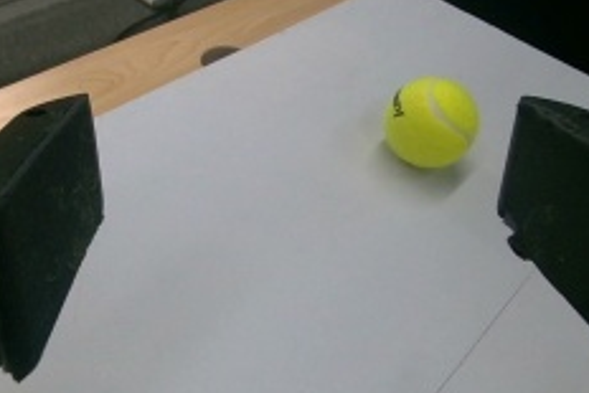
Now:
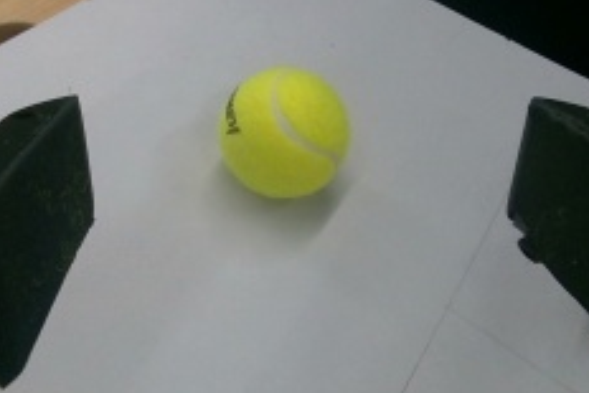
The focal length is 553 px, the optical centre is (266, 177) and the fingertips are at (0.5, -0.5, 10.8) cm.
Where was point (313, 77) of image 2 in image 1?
[456, 83]
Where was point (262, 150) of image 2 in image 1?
[420, 127]
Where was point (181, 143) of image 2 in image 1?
[351, 129]
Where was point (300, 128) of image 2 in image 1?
[447, 113]
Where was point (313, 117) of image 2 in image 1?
[456, 107]
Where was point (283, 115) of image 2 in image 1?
[436, 103]
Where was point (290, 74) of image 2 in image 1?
[440, 79]
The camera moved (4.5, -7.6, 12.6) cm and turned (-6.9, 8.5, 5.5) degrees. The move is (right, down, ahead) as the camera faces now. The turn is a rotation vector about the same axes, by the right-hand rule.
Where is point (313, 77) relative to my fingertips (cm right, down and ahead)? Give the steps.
Same point in image 1: (456, 83)
Lens distortion: small
Corrected for the turn = (456, 83) rotated by (6.9, -8.5, -5.5) degrees = (359, 4)
Disparity in y = 4 − 77 = -73 px
Pixels from centre = 4 − 177 = -173 px
Depth = (focal length × move down − pixels from centre × move ahead) / disparity = (553 × (-7.6) − (-173) × 12.6) / (-73) = (-4202.8 − (-2179.8)) / (-73) = -2023 / (-73) = 27.7 cm
Right of the camera = (x − centre x) × depth / focal length = (313 − 266) × 27.7 / 553 = 2.4 cm
Down from the camera = (y − centre y) × depth / focal length = (77 − 177) × 27.7 / 553 = -5.0 cm
Offset = (right, down, depth) − fingertips = (2.4, -5.0, 27.7) − (0.5, -0.5, 10.8) = (1.9, -4.5, 16.9) cm
Is that point where the fingertips would close? no
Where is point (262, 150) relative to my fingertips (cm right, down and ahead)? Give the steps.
Same point in image 1: (420, 127)
Lens distortion: small
Corrected for the turn = (420, 127) rotated by (6.9, -8.5, -5.5) degrees = (328, 51)
Disparity in y = 51 − 150 = -99 px
Pixels from centre = 51 − 177 = -126 px
Depth = (focal length × move down − pixels from centre × move ahead) / disparity = (553 × (-7.6) − (-126) × 12.6) / (-99) = (-4202.8 − (-1587.6)) / (-99) = -2615.2 / (-99) = 26.4 cm
Right of the camera = (x − centre x) × depth / focal length = (262 − 266) × 26.4 / 553 = -0.2 cm
Down from the camera = (y − centre y) × depth / focal length = (150 − 177) × 26.4 / 553 = -1.3 cm
Offset = (right, down, depth) − fingertips = (-0.2, -1.3, 26.4) − (0.5, -0.5, 10.8) = (-0.7, -0.8, 15.6) cm
Is that point where the fingertips would close? no
